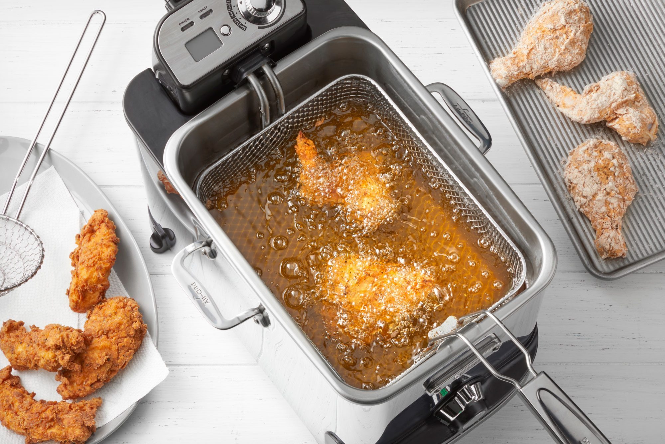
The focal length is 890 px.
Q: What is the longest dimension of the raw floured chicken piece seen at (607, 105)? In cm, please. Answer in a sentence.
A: The actual length of the raw floured chicken piece seen at (607, 105) is close to 15.0 centimeters.
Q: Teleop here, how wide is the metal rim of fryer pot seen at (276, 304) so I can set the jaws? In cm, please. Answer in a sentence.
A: The metal rim of fryer pot seen at (276, 304) has a width of 25.3 centimeters.
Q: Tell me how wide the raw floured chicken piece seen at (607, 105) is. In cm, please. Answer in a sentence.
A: Width-wise, the raw floured chicken piece seen at (607, 105) comes in at 6.1 centimeters.
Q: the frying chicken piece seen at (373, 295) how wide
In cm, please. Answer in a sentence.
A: The real-world width of the frying chicken piece seen at (373, 295) is close to 8.1 centimeters.
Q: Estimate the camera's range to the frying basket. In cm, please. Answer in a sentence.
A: Measured from the camera, the frying basket is 94.6 centimeters away.
